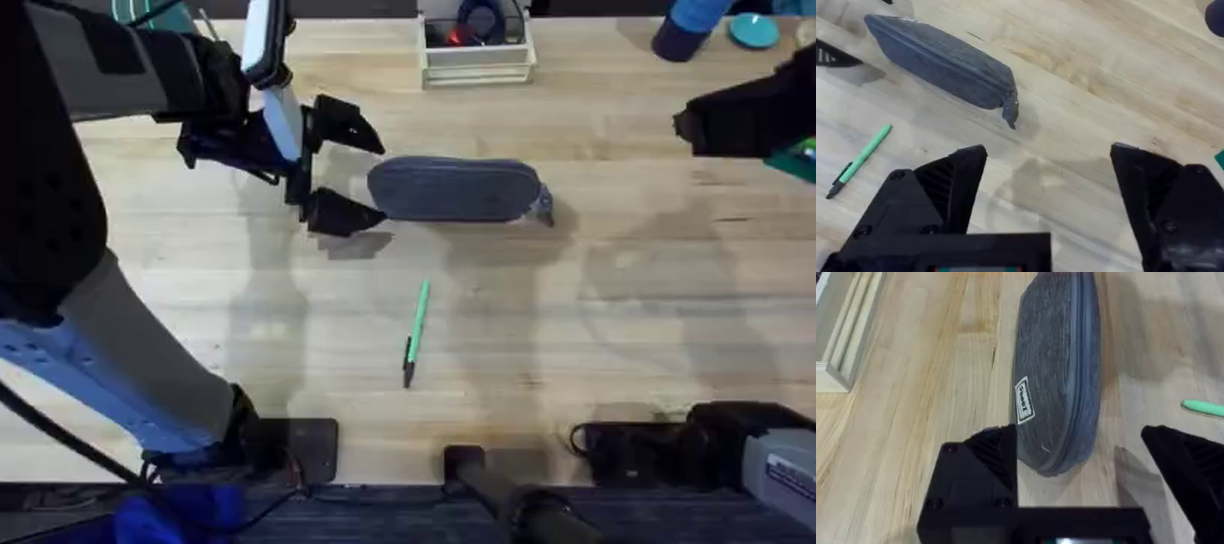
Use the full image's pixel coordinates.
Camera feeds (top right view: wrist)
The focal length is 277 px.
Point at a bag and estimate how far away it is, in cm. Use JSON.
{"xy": [937, 61], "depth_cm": 37.0}
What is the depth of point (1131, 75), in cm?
48.4
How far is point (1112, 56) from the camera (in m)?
0.485
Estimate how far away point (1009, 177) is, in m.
0.454
